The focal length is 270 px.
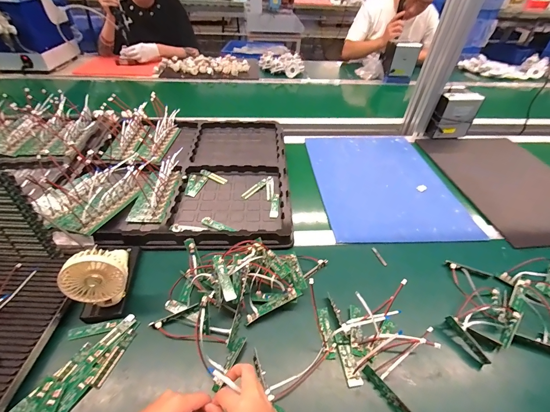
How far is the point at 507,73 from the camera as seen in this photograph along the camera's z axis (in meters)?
1.52

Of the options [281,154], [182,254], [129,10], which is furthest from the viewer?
[129,10]

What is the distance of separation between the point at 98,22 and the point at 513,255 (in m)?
2.23

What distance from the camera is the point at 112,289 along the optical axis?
43.6cm

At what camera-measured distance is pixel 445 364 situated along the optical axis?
45.2 centimetres

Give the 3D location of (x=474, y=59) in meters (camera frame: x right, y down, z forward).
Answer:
(1.143, -0.838, 1.571)

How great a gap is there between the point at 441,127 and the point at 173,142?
2.957ft

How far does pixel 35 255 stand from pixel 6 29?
1.24 meters

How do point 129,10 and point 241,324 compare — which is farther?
point 129,10

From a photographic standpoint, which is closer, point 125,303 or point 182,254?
point 125,303

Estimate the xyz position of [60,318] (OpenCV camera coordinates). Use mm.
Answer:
(-357, 188, 456)

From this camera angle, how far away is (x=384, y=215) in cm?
71.0

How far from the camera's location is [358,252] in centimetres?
60.1

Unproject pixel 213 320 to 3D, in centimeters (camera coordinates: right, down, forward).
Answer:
(-10.9, 20.1, 48.3)

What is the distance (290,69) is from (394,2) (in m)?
0.72

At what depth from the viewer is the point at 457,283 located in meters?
0.55

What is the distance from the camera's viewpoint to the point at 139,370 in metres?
0.43

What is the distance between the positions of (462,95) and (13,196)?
1169 millimetres

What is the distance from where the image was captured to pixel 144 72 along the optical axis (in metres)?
1.47

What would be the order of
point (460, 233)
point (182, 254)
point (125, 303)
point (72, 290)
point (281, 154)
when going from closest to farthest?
point (72, 290), point (125, 303), point (182, 254), point (460, 233), point (281, 154)

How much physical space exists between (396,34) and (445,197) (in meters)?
1.09

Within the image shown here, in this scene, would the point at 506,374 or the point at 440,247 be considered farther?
the point at 440,247

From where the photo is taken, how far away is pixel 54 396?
38.3 cm
